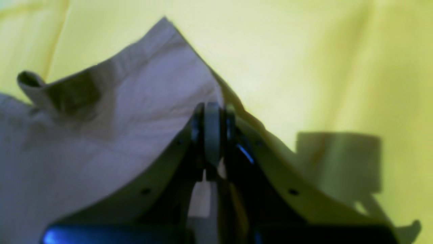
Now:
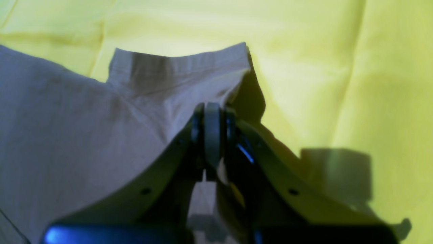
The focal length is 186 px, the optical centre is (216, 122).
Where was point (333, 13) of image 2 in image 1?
out of view
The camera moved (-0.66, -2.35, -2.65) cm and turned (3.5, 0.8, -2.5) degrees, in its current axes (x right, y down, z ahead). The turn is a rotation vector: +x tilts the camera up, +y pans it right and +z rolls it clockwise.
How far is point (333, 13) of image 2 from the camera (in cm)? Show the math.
In image 1: out of view, so can't triangulate
Estimated depth ≈ 14.4 cm
